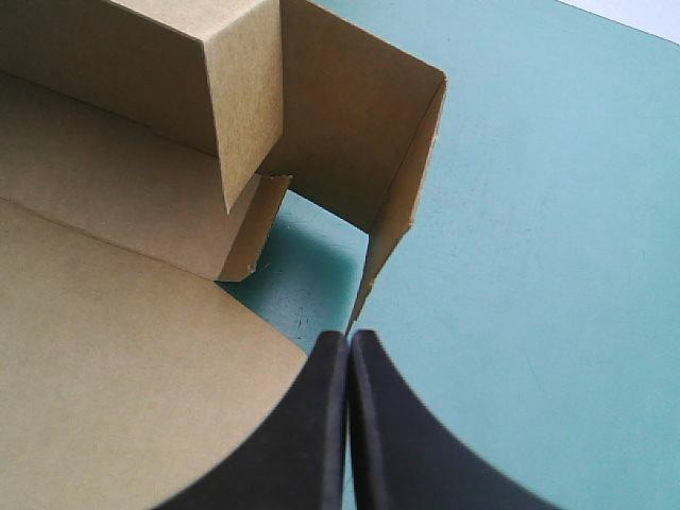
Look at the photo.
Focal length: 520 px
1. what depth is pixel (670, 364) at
46.6 cm.
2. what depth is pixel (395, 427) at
7.9 cm.
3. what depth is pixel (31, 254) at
40.0 cm.
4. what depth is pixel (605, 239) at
51.6 cm.
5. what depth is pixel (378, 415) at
8.3 cm.
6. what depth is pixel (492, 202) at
51.1 cm.
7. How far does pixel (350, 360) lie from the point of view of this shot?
It's roughly 10.3 cm from the lens.
